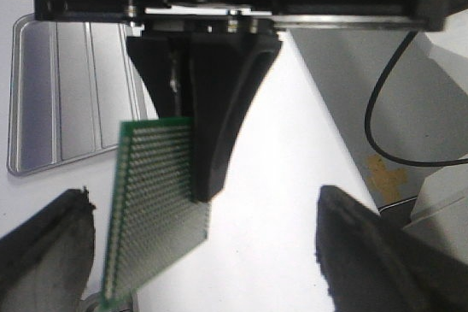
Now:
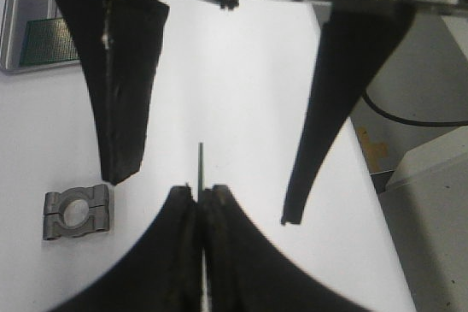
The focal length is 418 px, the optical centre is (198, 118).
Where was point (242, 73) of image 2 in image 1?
[250, 147]
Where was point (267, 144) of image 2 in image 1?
[286, 220]
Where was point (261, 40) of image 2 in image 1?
[264, 110]
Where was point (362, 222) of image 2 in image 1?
hidden
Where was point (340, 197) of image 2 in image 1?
hidden
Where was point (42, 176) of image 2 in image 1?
hidden
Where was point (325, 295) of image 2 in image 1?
on the gripper
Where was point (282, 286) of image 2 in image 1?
on the gripper
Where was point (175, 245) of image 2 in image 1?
on the gripper
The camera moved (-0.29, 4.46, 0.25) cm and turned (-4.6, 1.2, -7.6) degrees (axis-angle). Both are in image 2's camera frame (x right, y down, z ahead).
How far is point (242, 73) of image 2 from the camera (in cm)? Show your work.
Same point in image 1: (250, 147)
Lens distortion: small
Without the rotation = (250, 147) rotated by (4.6, -1.2, 7.6) degrees = (239, 119)
Shift in y = 119 - 73 = 46 px
Pixels from centre = 119 - 118 = 1 px
Depth = (focal length * move down - pixels from centre * move ahead) / shift = (418 * 4.46 - 1 * 0.25) / 46 = (1864.28 - 0.25) / 46 = 1864.03 / 46 = 40.5 cm
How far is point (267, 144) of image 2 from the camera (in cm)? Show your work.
Same point in image 1: (286, 220)
Lens distortion: small
Without the rotation = (286, 220) rotated by (4.6, -1.2, 7.6) degrees = (264, 195)
Shift in y = 195 - 144 = 51 px
Pixels from centre = 195 - 118 = 77 px
Depth = (focal length * move down - pixels from centre * move ahead) / shift = (418 * 4.46 - 77 * 0.25) / 51 = (1864.28 - 19.25) / 51 = 1845.03 / 51 = 36.2 cm
